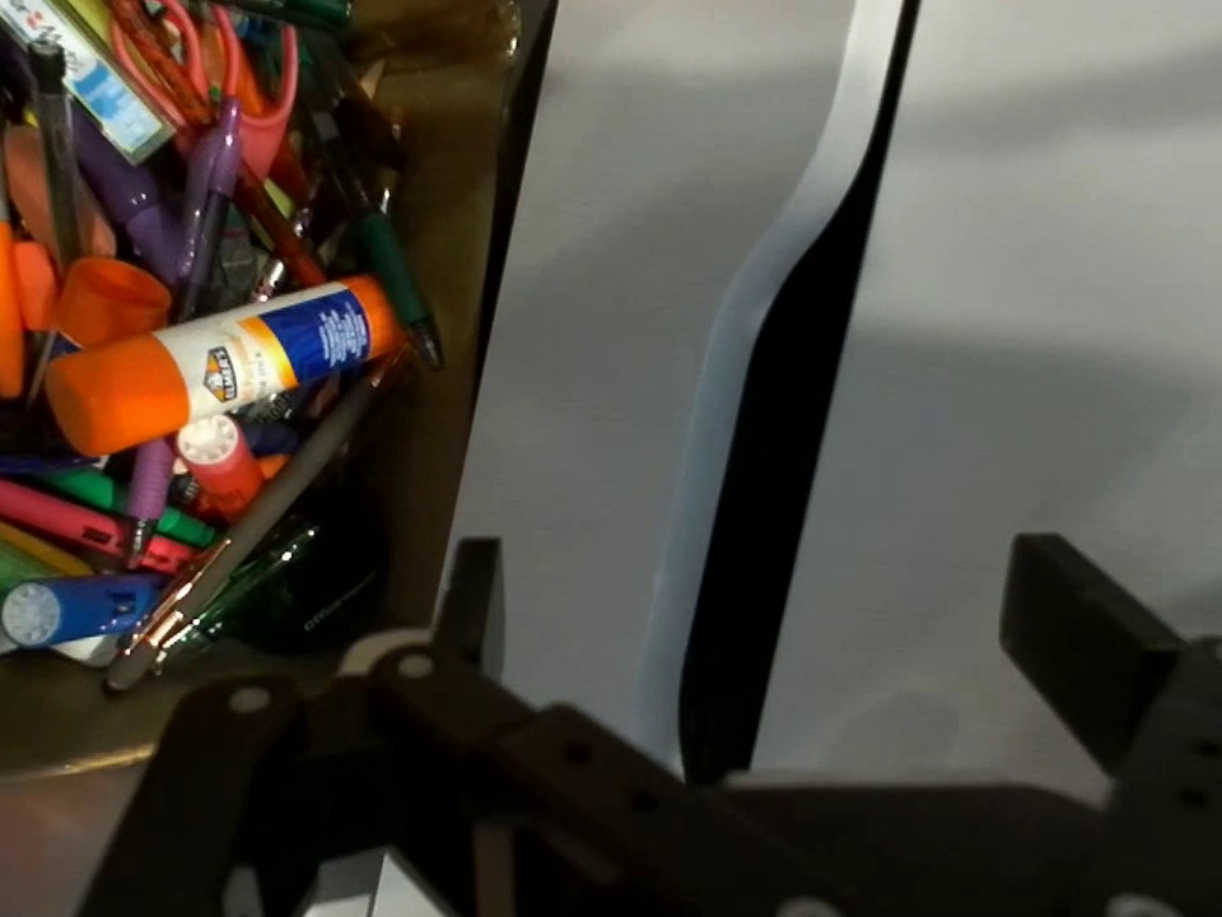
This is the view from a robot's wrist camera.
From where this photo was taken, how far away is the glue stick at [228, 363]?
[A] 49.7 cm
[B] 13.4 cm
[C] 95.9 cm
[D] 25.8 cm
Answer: [D]
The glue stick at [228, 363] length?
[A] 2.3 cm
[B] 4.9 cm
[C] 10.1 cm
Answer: [C]
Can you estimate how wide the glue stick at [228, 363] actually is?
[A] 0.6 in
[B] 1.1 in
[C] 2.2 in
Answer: [B]
